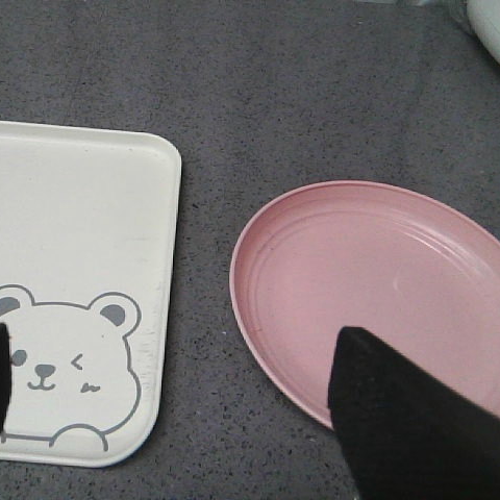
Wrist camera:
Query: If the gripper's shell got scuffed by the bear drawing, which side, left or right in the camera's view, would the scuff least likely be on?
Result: right
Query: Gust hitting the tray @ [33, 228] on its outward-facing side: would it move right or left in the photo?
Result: right
